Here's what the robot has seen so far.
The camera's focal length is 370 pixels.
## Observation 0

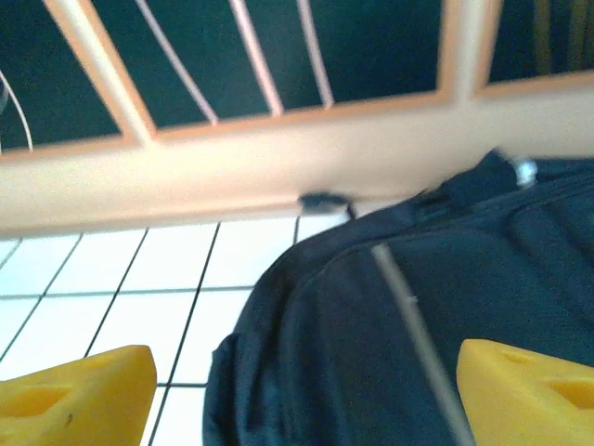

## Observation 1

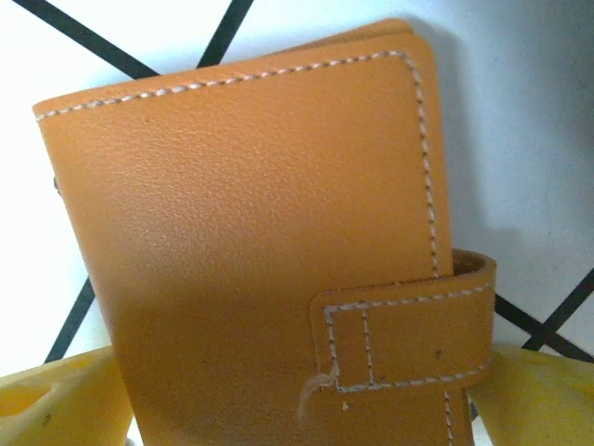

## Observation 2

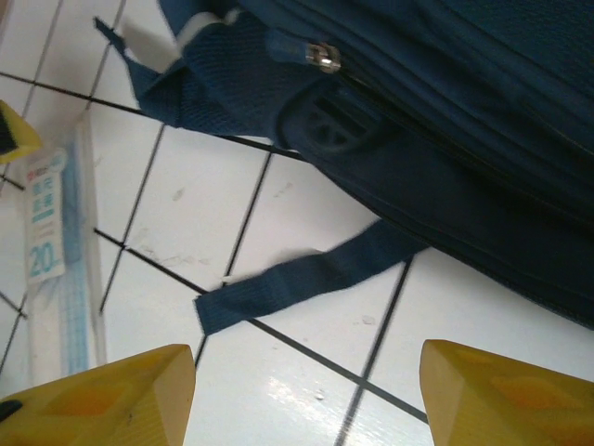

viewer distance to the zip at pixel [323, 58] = 14.5 centimetres
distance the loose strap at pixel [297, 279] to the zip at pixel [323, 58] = 11.1 centimetres
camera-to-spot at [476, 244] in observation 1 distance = 8.4 centimetres
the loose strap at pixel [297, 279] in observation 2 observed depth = 20.0 centimetres
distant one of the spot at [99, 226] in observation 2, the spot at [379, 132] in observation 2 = The spot at [99, 226] in observation 2
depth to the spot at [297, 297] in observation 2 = 19.8 centimetres
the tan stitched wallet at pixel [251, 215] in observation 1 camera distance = 6.5 centimetres
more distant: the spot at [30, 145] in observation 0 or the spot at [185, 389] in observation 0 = The spot at [30, 145] in observation 0
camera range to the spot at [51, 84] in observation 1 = 8.1 centimetres
